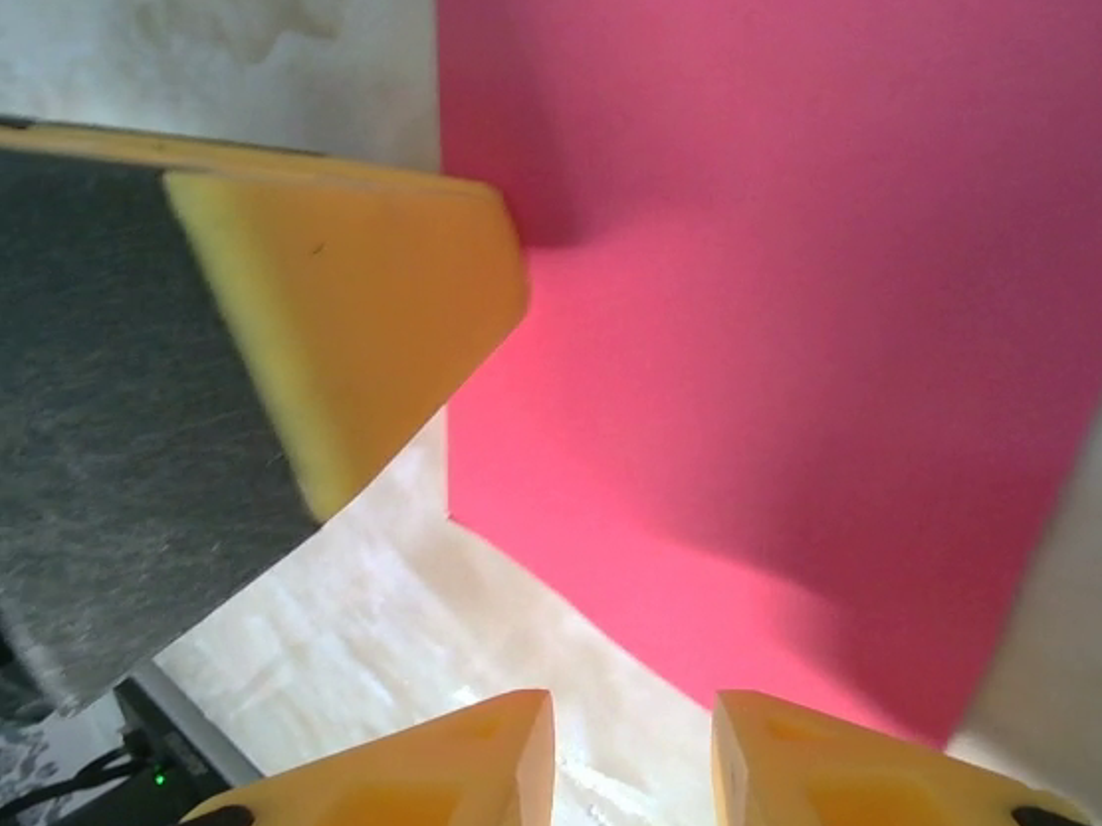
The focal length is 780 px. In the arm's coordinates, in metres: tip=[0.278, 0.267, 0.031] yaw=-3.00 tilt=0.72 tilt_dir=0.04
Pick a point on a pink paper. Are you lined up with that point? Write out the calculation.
Pink paper: at (843, 197)
Spot straight below the gripper: (745, 634)
Error right in the picture ≈ 0.010 m
Error up in the picture ≈ 0.060 m
Picture right, in the arm's axes = (cos(yaw), sin(yaw)) = (cos(-3.00), sin(-3.00)) = (-0.990, -0.141)
Picture up, in the arm's axes = (-sin(yaw), cos(yaw)) = (0.141, -0.990)
Move = error right × picture right + error up × picture up = 0.010 × (-0.990, -0.141) + 0.060 × (0.141, -0.990) = (-0.001, -0.061) m
New position = tip + move = (0.278, 0.267) + (-0.001, -0.061) = (0.277, 0.206) m
Distance to move = √((-0.001)² + (-0.061)²) = 0.061 m
Lined up (within 0.02 m)? 0.061 ≥ 0.02, so no
